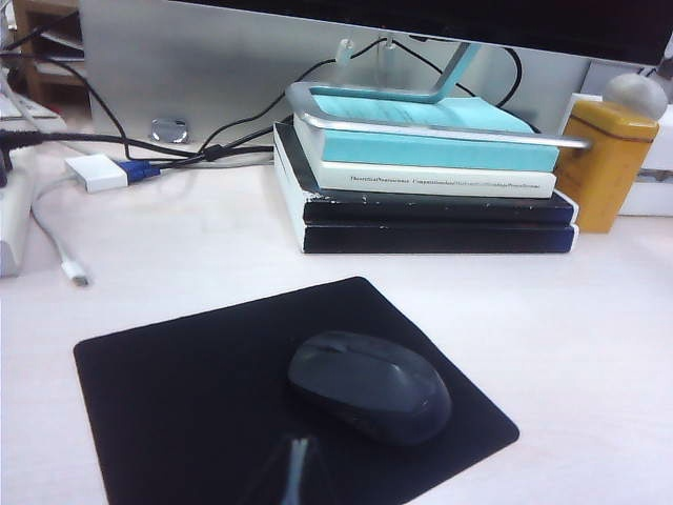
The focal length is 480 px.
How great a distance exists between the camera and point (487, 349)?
356 millimetres

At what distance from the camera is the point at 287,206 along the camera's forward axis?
0.497 meters

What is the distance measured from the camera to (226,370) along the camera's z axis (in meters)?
0.297

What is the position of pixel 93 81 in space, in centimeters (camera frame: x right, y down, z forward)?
(-29.7, -20.3, 56.5)

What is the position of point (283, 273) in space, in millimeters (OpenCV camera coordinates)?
(-52, 16, 401)

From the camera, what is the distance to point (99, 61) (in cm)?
55.5

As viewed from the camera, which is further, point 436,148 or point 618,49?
point 618,49

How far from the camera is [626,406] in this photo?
32.8 centimetres

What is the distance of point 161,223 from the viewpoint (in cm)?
43.8

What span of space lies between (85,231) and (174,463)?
0.810ft

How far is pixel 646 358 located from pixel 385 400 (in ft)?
0.809

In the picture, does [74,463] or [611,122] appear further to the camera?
[611,122]

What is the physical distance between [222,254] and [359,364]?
0.189m

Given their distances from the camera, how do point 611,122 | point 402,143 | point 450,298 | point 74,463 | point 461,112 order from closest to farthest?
point 74,463 < point 450,298 < point 402,143 < point 611,122 < point 461,112

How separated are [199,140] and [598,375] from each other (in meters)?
0.521

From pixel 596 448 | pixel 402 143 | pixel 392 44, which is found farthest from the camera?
pixel 392 44

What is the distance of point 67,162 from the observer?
0.479 m

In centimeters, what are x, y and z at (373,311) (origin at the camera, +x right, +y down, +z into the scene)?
(2.2, 4.5, 37.1)

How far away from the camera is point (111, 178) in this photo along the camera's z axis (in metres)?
0.474

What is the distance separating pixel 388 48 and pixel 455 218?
0.268 meters

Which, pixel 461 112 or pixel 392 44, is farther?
pixel 392 44

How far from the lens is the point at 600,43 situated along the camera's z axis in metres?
0.509

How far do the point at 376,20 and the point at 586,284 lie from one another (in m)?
0.318
